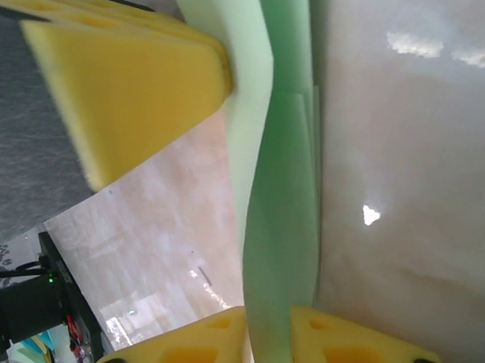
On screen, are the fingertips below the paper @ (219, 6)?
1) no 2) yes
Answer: 2) yes
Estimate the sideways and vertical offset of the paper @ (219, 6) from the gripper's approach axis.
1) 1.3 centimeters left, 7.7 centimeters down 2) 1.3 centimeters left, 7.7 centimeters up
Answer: 2) 1.3 centimeters left, 7.7 centimeters up
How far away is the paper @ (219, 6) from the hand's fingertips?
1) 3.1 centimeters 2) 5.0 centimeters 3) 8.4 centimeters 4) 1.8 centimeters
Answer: 3) 8.4 centimeters
